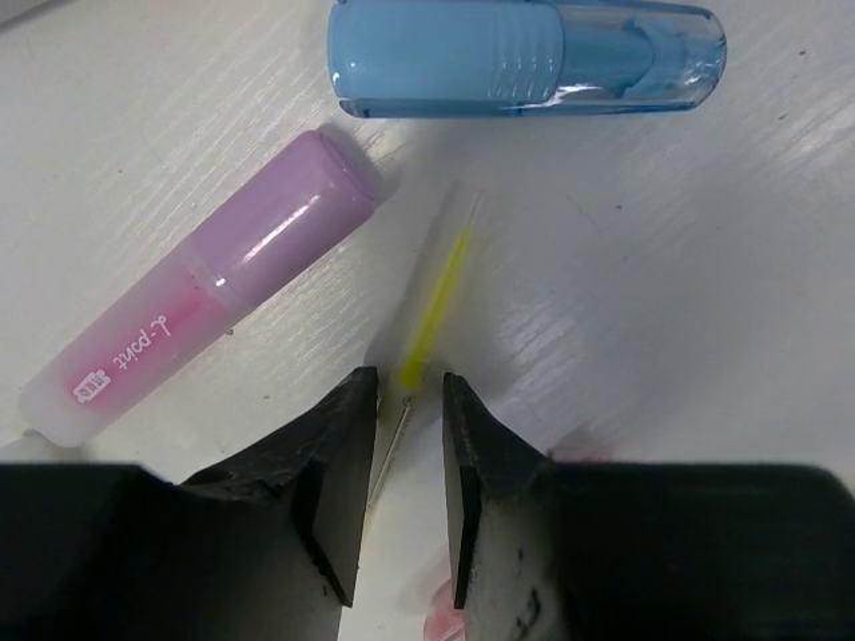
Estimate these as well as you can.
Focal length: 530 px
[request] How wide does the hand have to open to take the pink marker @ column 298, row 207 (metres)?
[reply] My estimate is 0.023 metres.
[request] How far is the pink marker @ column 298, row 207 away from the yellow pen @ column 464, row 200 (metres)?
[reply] Looks like 0.041 metres.
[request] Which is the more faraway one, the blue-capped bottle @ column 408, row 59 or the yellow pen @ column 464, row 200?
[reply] The yellow pen.
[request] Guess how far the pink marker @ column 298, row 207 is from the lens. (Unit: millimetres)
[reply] Maybe 117 millimetres.
